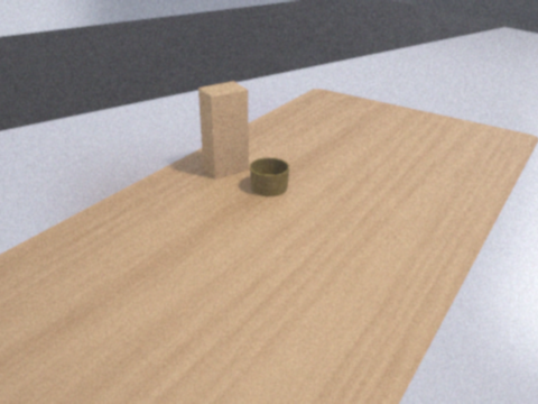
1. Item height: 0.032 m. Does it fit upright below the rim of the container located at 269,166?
nope
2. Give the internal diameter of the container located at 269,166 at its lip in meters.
0.031 m
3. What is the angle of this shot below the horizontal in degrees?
32°
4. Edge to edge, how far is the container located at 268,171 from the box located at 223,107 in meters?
0.019 m
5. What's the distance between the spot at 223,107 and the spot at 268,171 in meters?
0.068 m
